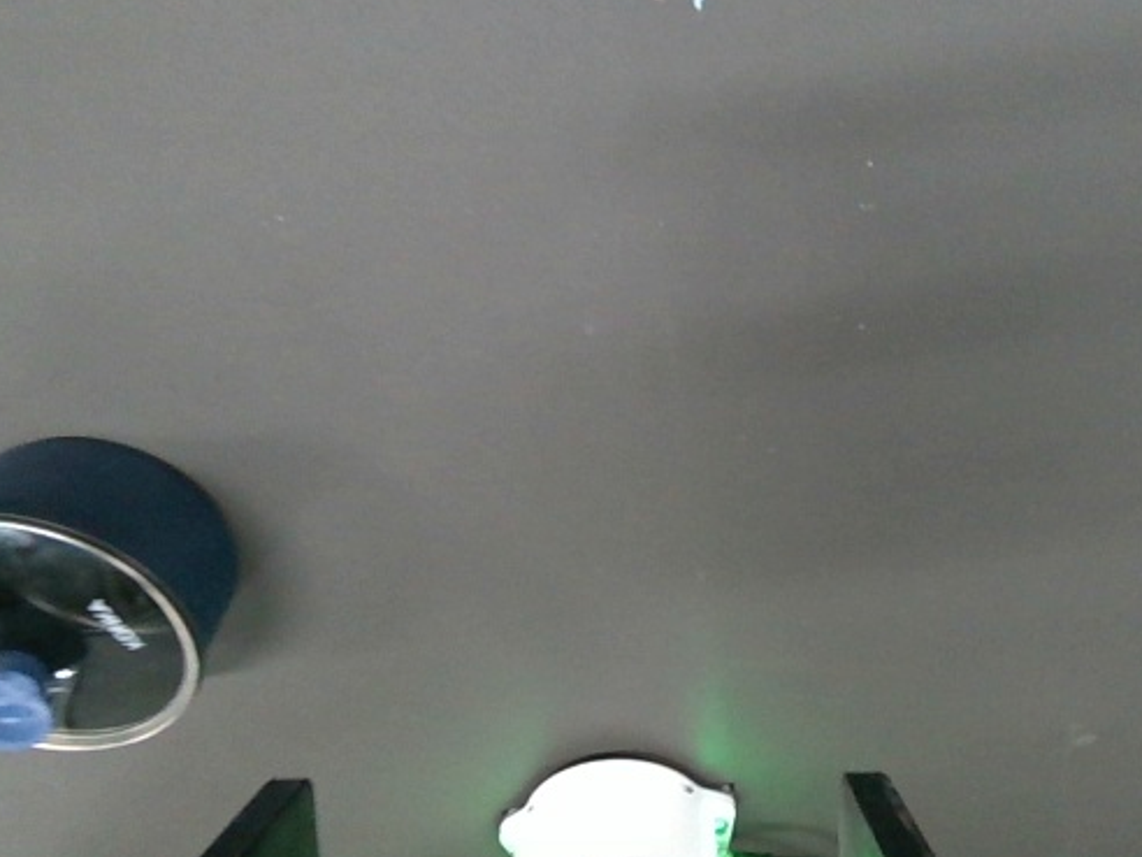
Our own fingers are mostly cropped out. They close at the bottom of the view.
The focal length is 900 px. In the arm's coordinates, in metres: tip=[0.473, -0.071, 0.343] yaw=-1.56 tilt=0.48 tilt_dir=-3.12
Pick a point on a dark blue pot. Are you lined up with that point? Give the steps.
Dark blue pot: at (89, 588)
Spot straight below the gripper: (607, 248)
Gap right in the image ≈ -0.280 m
Gap up in the image ≈ -0.150 m
Image right, in the arm's axes = (cos(yaw), sin(yaw)) = (cos(-1.56), sin(-1.56)) = (0.011, -1.000)
Image up, in the arm's axes = (-sin(yaw), cos(yaw)) = (1.000, 0.011)
Move = gap right · image right + gap up · image up = -0.280 · (0.011, -1.000) + (-0.150) · (1.000, 0.011) = (-0.153, 0.278) m
Goal = tip + move = (0.473, -0.071) + (-0.153, 0.278) = (0.320, 0.207) m
Distance to move = √((-0.153)² + 0.278²) = 0.317 m
Lined up (within 0.02 m)? 0.317 ≥ 0.02, so no
